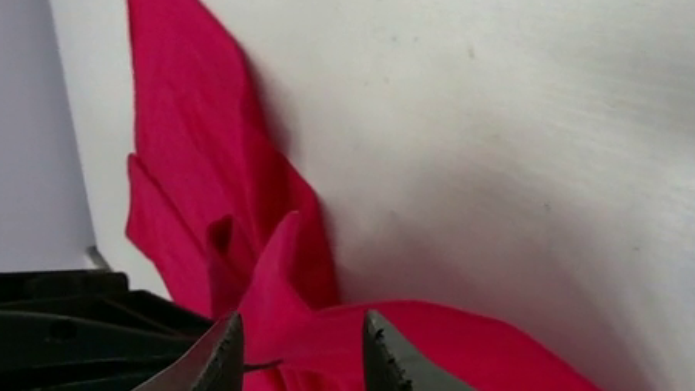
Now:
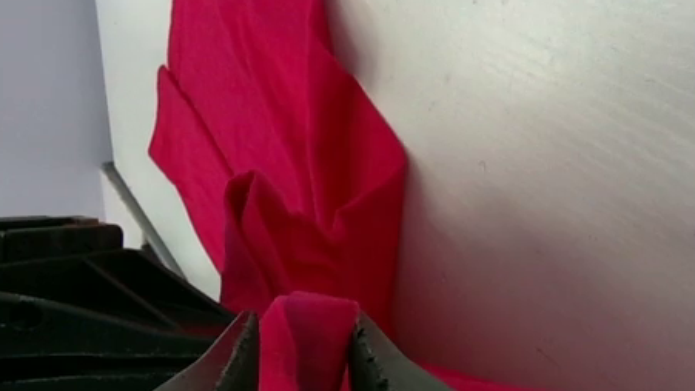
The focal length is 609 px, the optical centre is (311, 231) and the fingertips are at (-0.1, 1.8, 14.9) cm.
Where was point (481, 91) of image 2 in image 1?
[376, 155]
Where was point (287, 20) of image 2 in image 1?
[228, 107]
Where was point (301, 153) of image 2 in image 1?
[249, 220]
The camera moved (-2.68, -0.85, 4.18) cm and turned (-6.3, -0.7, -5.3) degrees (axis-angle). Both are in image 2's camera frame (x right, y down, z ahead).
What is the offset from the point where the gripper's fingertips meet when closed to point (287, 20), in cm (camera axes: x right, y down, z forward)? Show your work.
Match in image 1: (228, 107)
Lens distortion: small
Without the rotation = (228, 107) rotated by (6.3, 0.7, 5.3) degrees = (248, 29)
Disparity in x = 248 - 287 = -39 px
Pixels from centre = 248 - 311 = -63 px
Depth = (focal length · move right - pixels from centre · move ahead) / disparity = (609 · (-2.68) - (-63) · 4.18) / (-39) = (-1632.12 - (-263.34)) / (-39) = -1368.78 / (-39) = 35.1 cm
Right of the camera = (x - centre x) · depth / focal length = (287 - 311) · 35.1 / 609 = -1.4 cm
Down from the camera = (y - centre y) · depth / focal length = (20 - 231) · 35.1 / 609 = -12.2 cm
Offset = (right, down, depth) - fingertips = (-1.4, -12.2, 35.1) - (-0.1, 1.8, 14.9) = (-1.3, -14.0, 20.2) cm
Would the fingertips close on that exact spot? no
